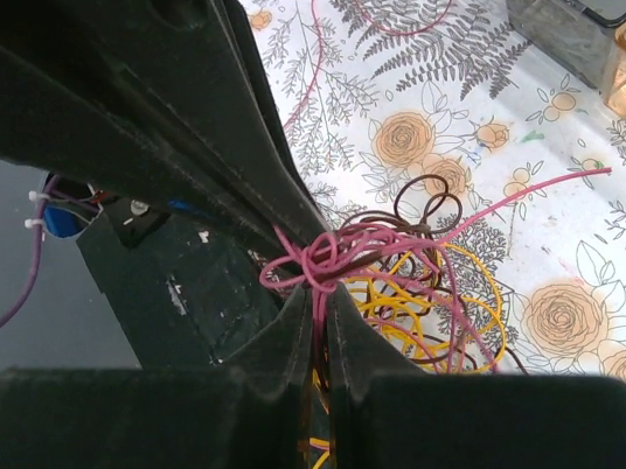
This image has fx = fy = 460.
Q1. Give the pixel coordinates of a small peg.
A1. I don't see the small peg anywhere in the frame.

